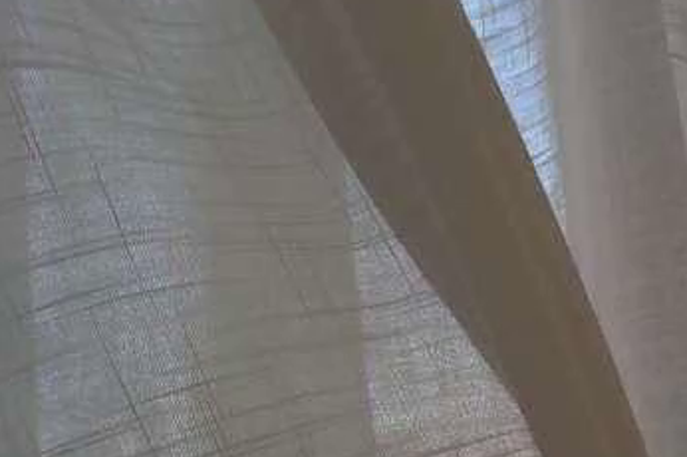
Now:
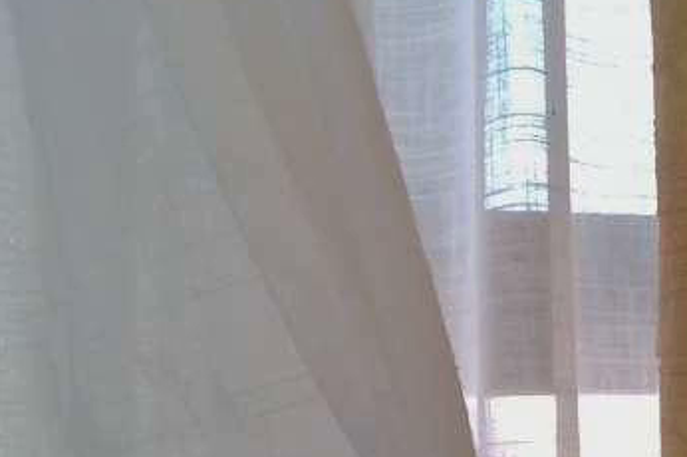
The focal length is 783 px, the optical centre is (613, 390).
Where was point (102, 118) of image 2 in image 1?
out of view
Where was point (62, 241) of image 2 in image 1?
out of view
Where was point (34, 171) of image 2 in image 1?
out of view
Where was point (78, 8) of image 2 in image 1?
out of view
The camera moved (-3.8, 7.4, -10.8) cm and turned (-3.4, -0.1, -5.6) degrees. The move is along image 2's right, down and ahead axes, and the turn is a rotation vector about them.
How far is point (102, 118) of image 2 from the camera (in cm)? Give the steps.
Same point in image 1: out of view, so can't triangulate
Estimated depth ≈ 62.2 cm
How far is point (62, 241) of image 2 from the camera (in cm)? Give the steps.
Same point in image 1: out of view, so can't triangulate
Estimated depth ≈ 61.7 cm
